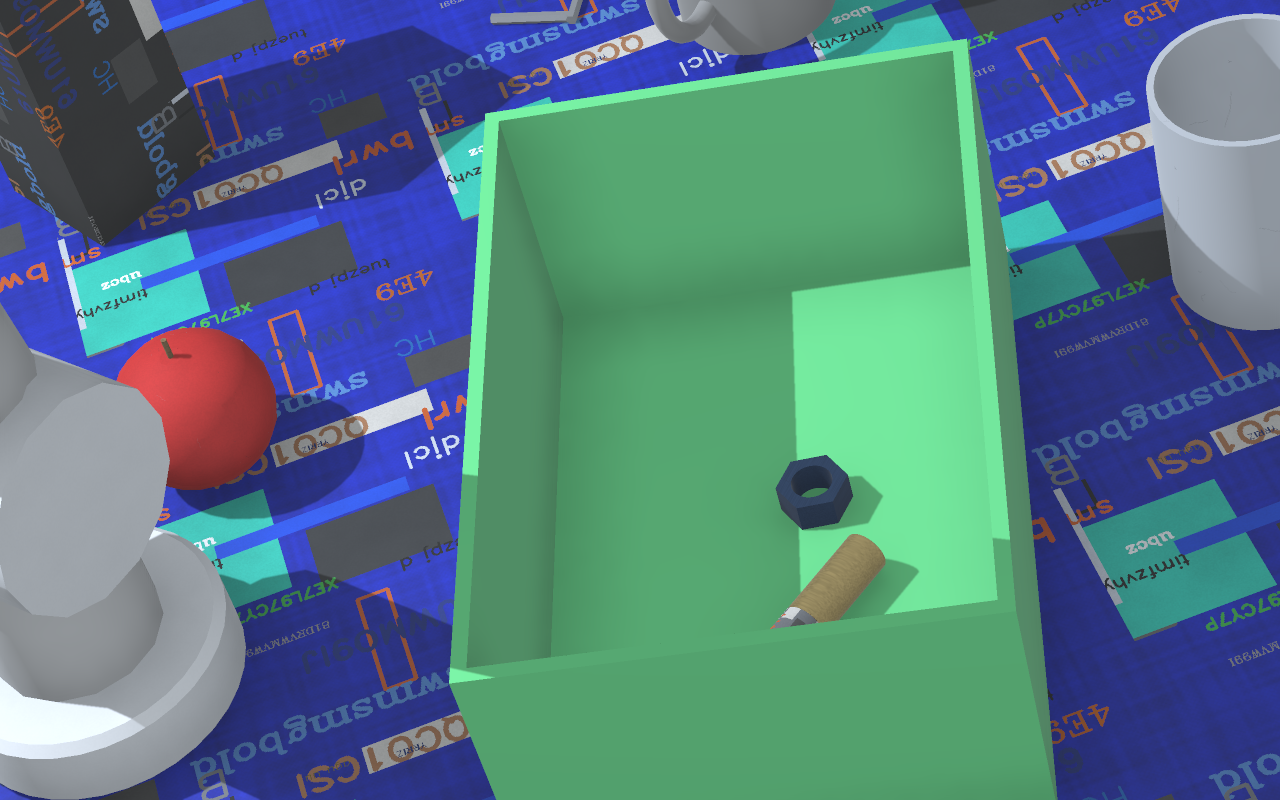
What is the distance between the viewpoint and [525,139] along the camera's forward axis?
4.561 ft

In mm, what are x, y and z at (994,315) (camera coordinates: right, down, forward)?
(134, -32, 1273)

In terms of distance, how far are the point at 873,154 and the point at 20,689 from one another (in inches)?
16.11

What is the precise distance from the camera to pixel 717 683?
118.0 cm

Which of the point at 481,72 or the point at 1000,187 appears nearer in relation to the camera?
the point at 1000,187

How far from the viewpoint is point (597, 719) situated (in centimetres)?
119.5

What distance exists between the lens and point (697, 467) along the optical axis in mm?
1388

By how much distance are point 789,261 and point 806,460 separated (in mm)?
116

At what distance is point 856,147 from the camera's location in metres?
1.391

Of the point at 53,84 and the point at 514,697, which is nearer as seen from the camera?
the point at 514,697

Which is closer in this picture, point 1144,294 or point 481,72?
point 1144,294

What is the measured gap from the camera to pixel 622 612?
4.407 ft

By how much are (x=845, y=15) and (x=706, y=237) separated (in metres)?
0.189

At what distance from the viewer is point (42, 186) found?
1574mm

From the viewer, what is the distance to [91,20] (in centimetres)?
150.6

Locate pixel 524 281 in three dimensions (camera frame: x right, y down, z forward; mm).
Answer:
(-48, -49, 1390)

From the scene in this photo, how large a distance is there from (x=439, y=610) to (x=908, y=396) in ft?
0.696

